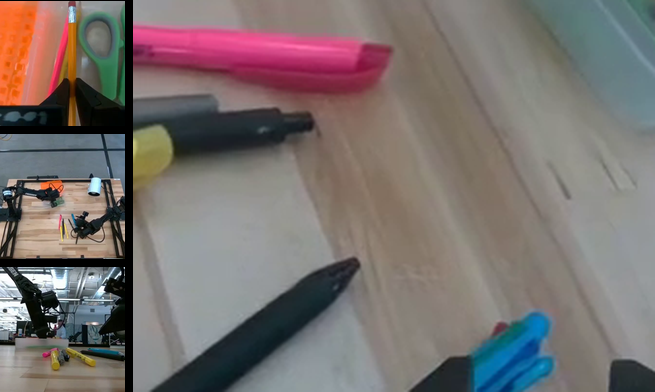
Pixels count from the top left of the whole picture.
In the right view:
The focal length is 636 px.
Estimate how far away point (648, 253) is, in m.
0.237
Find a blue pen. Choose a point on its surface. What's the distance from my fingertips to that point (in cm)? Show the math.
Where the fingertips would meet: pixel (547, 381), depth ≈ 10.9 cm
Blue pen: pixel (512, 365), depth ≈ 17.4 cm
Ahead = object depth - fingertip depth = 17.4 - 10.9 = 6.5 cm
Right of the fingertips ≈ -0.3 cm
Down from the fingertips ≈ 0.7 cm
Distance = √(ahead² + right² + down²) = √(6.5² + (-0.3)² + 0.7²) = 6.5 cm
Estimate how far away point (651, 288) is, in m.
0.229
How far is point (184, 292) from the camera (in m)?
0.154
